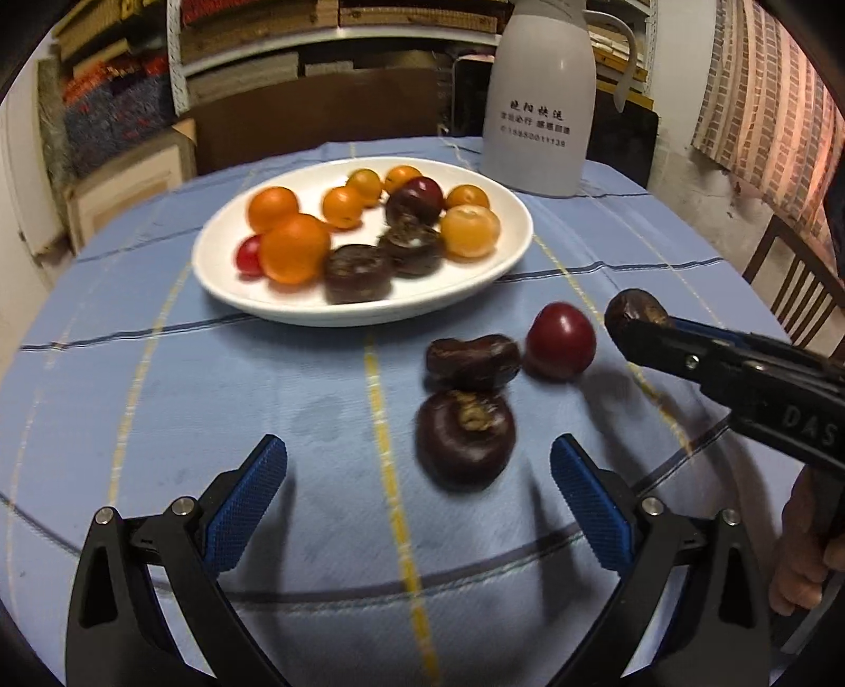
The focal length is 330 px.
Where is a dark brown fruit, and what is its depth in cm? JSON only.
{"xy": [485, 363], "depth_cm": 13.0}
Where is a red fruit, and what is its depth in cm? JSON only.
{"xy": [561, 335], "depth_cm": 14.9}
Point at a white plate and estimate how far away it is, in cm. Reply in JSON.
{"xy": [280, 306], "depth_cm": 14.3}
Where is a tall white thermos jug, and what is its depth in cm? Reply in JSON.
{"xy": [541, 99], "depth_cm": 26.1}
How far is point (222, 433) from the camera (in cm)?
13.7
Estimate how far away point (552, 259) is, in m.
0.25
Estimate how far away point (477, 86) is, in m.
0.82
